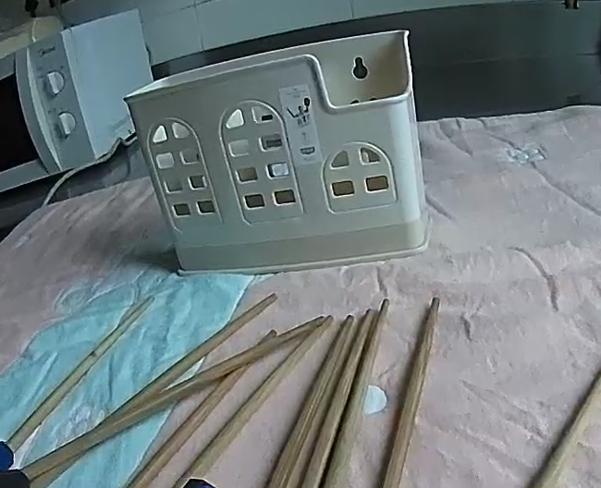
pixel <342, 482> z-depth - 0.222 m.
depth at pixel <469, 146> - 0.552 m.
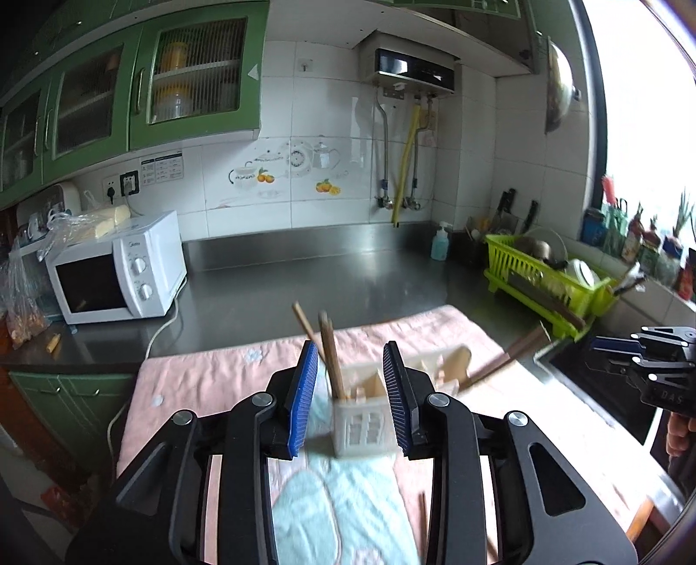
pixel <522, 184> z-depth - 0.915 m.
depth at pixel <252, 373> - 0.467 m.
